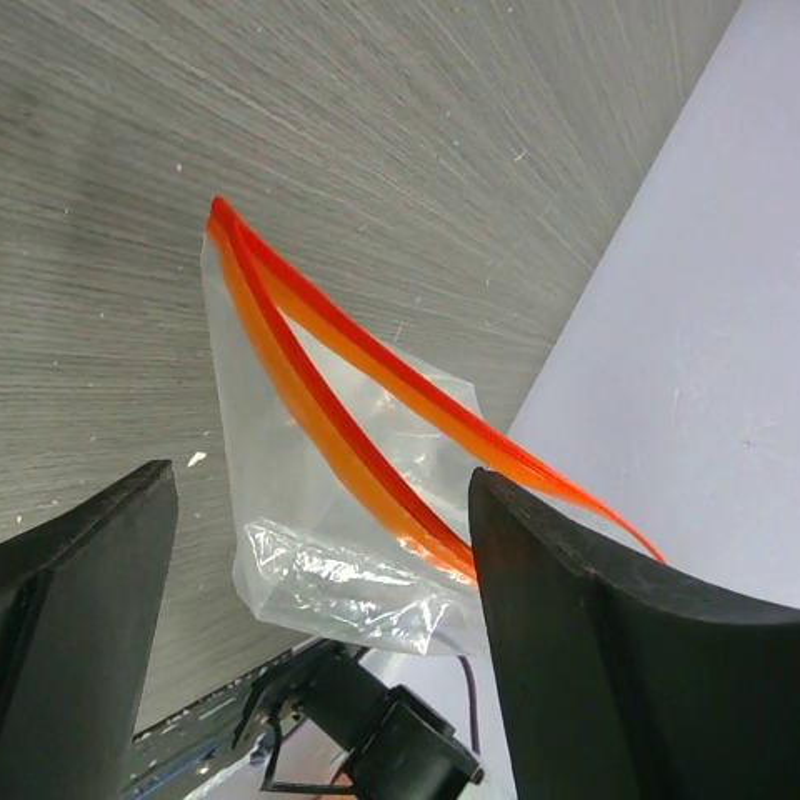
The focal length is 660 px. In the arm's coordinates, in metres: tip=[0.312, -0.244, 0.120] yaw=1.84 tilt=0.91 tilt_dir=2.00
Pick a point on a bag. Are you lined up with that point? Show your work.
Bag: pixel (357, 442)
Where the gripper would land if lowered vertically: (320, 476)
Error right in the picture ≈ 0.002 m
Error up in the picture ≈ 0.015 m
Picture right, in the arm's axes = (cos(yaw), sin(yaw)) = (cos(1.84), sin(1.84)) = (-0.266, 0.964)
Picture up, in the arm's axes = (-sin(yaw), cos(yaw)) = (-0.964, -0.266)
Move = error right × picture right + error up × picture up = 0.002 × (-0.266, 0.964) + 0.015 × (-0.964, -0.266) = (-0.015, -0.002) m
New position = tip + move = (0.312, -0.244) + (-0.015, -0.002) = (0.297, -0.246) m
Distance to move = √((-0.015)² + (-0.002)²) = 0.015 m
Lined up (within 0.02 m)? 0.015 < 0.02, so yes
